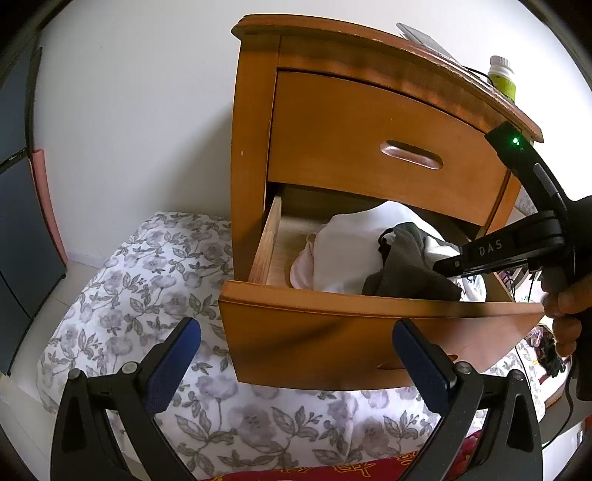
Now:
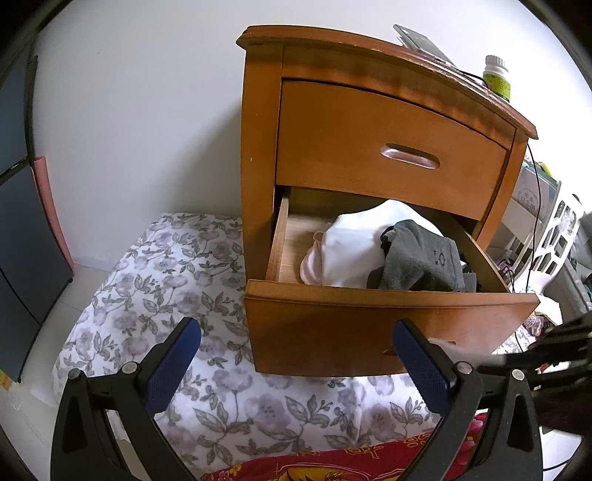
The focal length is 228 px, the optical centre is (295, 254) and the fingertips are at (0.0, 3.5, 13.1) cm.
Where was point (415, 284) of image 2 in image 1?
[415, 291]
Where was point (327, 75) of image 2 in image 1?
[325, 66]
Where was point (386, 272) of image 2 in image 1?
[385, 278]
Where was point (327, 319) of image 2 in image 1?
[314, 328]
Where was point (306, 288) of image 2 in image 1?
[290, 292]
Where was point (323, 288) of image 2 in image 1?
[311, 293]
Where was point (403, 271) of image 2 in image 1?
[403, 277]
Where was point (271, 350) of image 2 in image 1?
[254, 358]
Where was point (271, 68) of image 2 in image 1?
[266, 58]
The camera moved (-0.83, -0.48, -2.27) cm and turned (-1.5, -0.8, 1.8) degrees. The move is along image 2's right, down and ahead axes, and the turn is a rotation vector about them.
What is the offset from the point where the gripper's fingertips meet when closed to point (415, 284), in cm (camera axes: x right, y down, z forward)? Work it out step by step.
Same point in image 1: (415, 291)
Lens distortion: too large to triangulate
Estimated depth ≈ 20.5 cm
Right of the camera ≈ 12.1 cm
Down from the camera ≈ 3.0 cm
Offset = (right, down, depth) − fingertips = (12.1, 3.0, 20.5) − (0.0, 3.5, 13.1) = (12.1, -0.5, 7.4) cm
Between the fingers? no
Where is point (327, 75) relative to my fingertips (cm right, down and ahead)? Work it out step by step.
Same point in image 1: (325, 66)
Lens distortion: too large to triangulate
Estimated depth ≈ 20.9 cm
Right of the camera ≈ 3.9 cm
Down from the camera ≈ -21.5 cm
Offset = (right, down, depth) − fingertips = (3.9, -21.5, 20.9) − (0.0, 3.5, 13.1) = (3.9, -25.0, 7.8) cm
Between the fingers? no
